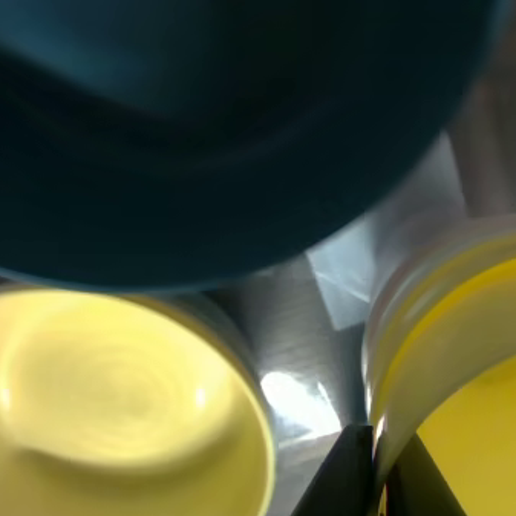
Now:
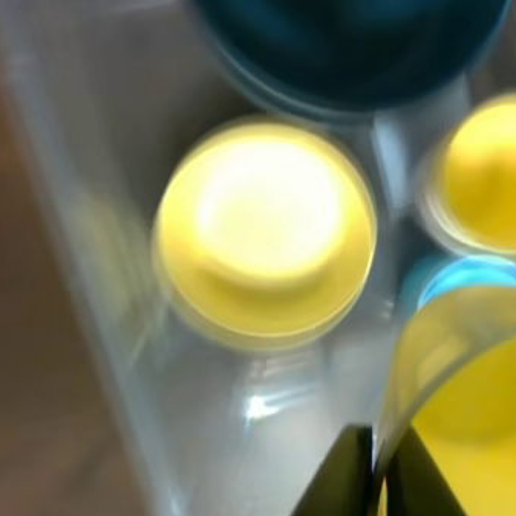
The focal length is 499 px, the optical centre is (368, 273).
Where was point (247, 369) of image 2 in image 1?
out of view
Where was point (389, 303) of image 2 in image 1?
hidden
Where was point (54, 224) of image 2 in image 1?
out of view
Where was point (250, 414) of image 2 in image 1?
out of view
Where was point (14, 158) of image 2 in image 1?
out of view
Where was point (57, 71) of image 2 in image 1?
out of view
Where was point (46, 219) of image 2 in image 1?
out of view
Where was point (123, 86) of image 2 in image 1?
out of view
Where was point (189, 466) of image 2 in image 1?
out of view
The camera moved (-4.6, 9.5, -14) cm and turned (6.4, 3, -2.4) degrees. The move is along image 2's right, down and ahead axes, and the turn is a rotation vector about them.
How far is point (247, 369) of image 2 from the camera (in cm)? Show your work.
In image 1: out of view, so can't triangulate
Depth by eye ≈ 36.3 cm
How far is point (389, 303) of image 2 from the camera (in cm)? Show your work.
In image 1: hidden, so can't triangulate
Depth by eye ≈ 37.3 cm
